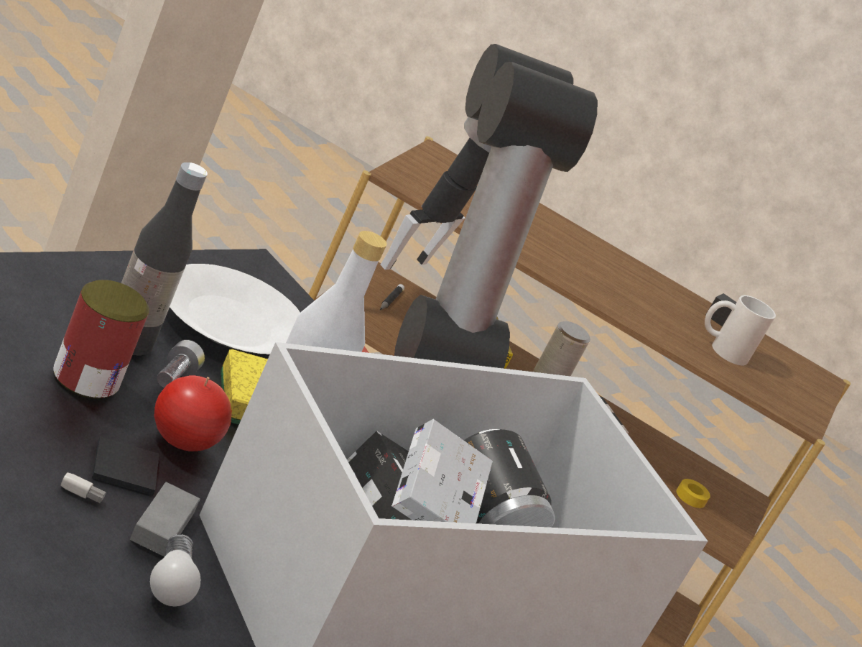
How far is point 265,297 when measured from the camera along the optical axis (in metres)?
2.054

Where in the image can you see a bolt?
[182,361]

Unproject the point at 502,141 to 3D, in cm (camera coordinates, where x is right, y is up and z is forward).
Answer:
(7.6, 19.4, 173.2)

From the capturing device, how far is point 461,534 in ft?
4.669

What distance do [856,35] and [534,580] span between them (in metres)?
3.209

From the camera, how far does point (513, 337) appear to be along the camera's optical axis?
4.436 m

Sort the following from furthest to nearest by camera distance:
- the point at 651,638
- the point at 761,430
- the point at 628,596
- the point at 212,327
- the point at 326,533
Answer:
the point at 761,430 → the point at 651,638 → the point at 212,327 → the point at 628,596 → the point at 326,533

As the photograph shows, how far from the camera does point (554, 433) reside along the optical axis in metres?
1.783

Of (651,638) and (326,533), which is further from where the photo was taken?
(651,638)

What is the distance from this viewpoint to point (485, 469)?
1.558 m

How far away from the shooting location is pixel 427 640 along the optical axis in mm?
1494

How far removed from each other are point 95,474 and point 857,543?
3030 millimetres

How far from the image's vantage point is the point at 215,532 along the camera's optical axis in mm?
1618

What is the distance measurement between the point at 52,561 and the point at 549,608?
0.466 metres

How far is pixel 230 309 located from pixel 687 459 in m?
1.253

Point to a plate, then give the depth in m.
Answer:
[233,308], 2.023 m

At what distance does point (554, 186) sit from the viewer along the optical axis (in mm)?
4819

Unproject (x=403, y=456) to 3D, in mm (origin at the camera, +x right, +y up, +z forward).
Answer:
(-28, -135, 1650)

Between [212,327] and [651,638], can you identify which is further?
[651,638]
